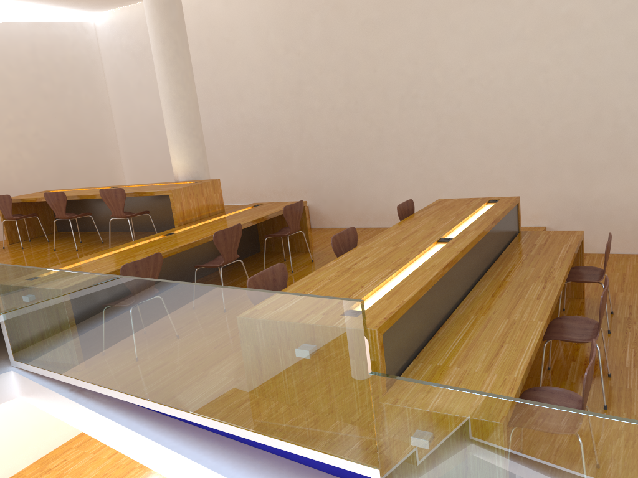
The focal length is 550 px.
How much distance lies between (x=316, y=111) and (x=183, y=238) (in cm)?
319

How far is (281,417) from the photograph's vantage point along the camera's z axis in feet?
8.76

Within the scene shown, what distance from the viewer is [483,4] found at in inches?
240

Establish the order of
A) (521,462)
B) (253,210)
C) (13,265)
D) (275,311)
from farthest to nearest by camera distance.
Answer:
(253,210), (13,265), (275,311), (521,462)

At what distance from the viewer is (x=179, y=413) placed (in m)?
3.14

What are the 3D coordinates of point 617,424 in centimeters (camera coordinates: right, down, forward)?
(96, 60, 178)

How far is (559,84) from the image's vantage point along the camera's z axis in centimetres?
591

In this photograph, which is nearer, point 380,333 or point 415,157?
point 380,333

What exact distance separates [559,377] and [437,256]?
1.17 meters

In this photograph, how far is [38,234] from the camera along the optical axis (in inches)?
303

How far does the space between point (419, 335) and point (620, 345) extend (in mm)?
1967

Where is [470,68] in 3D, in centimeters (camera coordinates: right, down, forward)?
(173, -195, 632)

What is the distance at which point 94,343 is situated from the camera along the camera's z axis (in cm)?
348

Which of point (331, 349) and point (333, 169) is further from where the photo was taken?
point (333, 169)

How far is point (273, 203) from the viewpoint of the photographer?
6.47 metres

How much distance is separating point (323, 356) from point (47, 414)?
298 inches

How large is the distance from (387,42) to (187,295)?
495 centimetres

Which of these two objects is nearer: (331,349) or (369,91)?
(331,349)

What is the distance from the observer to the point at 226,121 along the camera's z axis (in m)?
8.22

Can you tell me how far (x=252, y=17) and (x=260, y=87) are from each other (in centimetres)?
93

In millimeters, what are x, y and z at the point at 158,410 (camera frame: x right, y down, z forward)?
(-944, 1010, 3251)

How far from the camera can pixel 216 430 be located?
332cm

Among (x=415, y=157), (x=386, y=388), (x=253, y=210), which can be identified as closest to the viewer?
(x=386, y=388)
